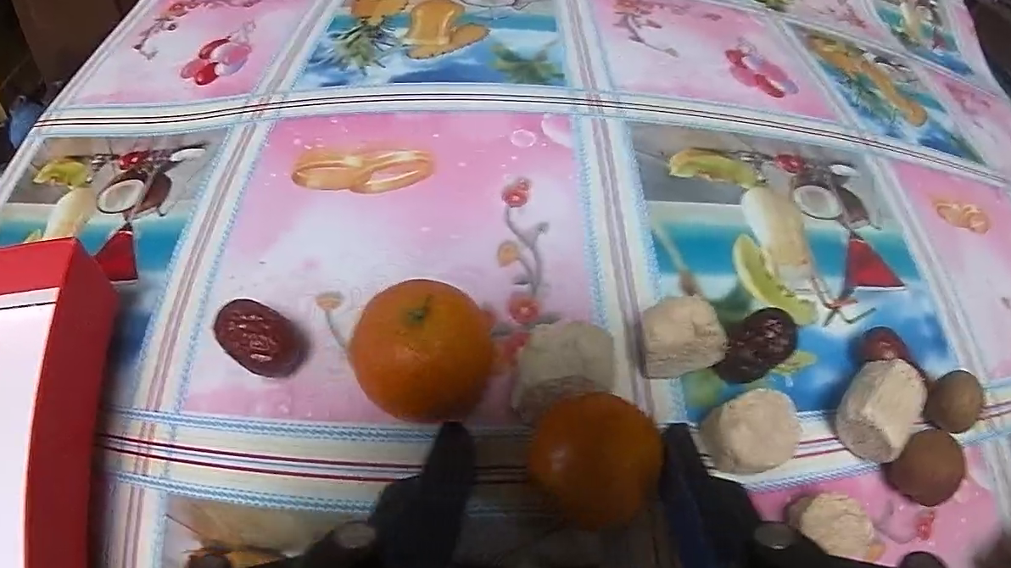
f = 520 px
The real-world width of the orange at [422, 353] is close to 3.4 cm.
The orange at [422, 353] is at a depth of 11.3 cm.
